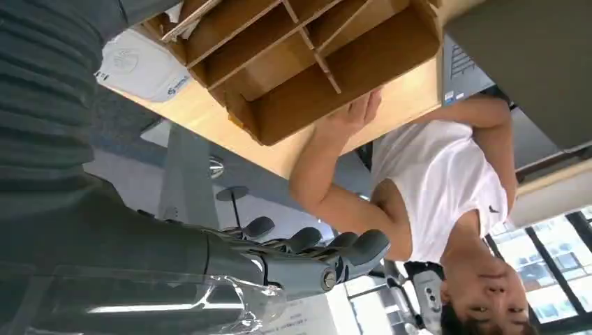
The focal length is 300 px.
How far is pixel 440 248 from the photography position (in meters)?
0.817

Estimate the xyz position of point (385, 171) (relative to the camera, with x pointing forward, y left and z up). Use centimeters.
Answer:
(88.0, -26.0, -0.5)

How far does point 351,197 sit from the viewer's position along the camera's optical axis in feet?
2.530

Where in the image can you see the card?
(139, 65)

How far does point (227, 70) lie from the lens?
274 mm

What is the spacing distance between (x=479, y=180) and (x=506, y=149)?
0.438 ft

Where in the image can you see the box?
[328,77]

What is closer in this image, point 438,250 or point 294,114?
point 294,114

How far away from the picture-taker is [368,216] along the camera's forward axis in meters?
0.776

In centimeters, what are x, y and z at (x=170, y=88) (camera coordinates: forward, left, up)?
(37.3, 15.6, 10.1)

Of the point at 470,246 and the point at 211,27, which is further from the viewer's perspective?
the point at 470,246

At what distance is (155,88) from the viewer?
1.193 feet

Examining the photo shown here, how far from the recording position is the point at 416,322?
74.73 inches

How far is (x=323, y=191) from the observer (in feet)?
2.358

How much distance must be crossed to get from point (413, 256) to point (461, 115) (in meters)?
0.406

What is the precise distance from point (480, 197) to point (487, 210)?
0.042 m

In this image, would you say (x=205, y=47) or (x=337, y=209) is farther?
(x=337, y=209)

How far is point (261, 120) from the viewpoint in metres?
0.347

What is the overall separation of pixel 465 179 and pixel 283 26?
746 mm
